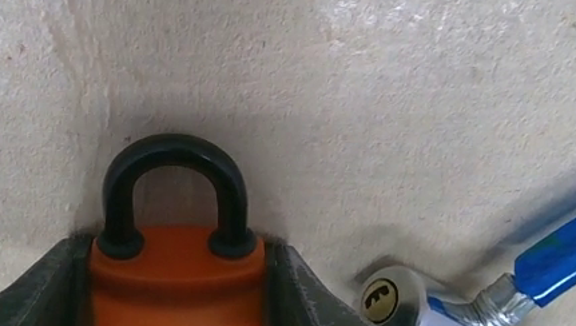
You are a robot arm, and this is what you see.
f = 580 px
Taking depth into account, the spot at (83,222) and the spot at (426,306) are 8.6 cm apart.
Compared with the spot at (18,22), the spot at (426,306) is farther from the lens by 3.5 cm.
A string stretched from the spot at (543,173) to the spot at (556,289) would measure 2.8 cm.
The camera is separated from the spot at (556,289) by 14.4 cm.
